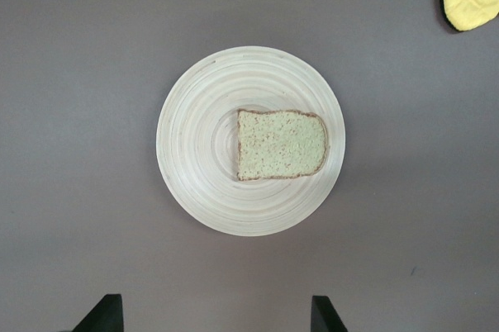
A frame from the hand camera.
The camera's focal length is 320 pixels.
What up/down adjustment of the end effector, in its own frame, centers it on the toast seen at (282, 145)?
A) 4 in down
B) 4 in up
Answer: B) 4 in up
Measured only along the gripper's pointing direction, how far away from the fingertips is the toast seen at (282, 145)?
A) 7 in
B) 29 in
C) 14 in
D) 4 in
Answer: C) 14 in
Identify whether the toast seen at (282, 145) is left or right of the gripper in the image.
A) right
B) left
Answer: A) right
